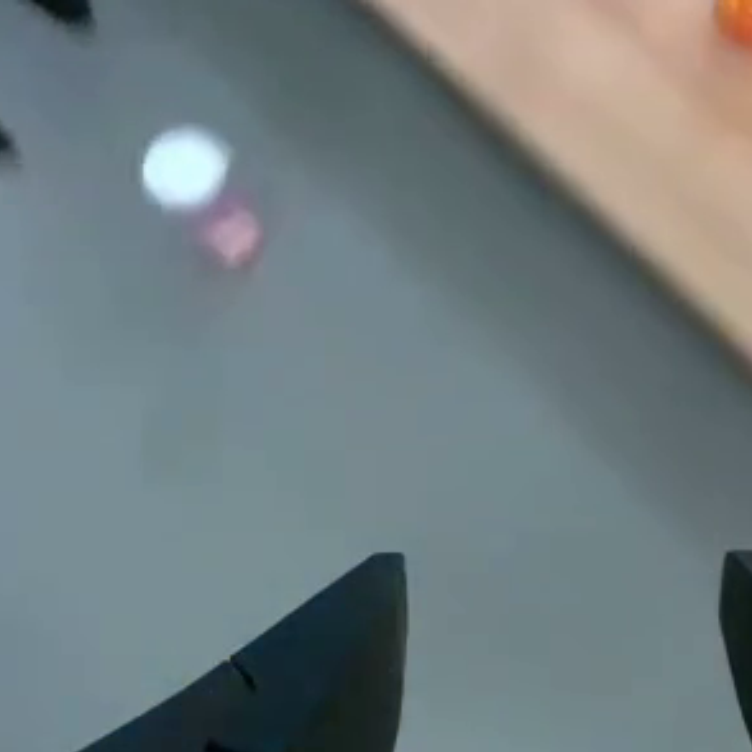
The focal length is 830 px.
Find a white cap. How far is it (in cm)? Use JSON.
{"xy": [188, 154], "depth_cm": 28.2}
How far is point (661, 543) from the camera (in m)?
0.318
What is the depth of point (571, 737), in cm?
30.6
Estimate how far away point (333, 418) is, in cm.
32.9
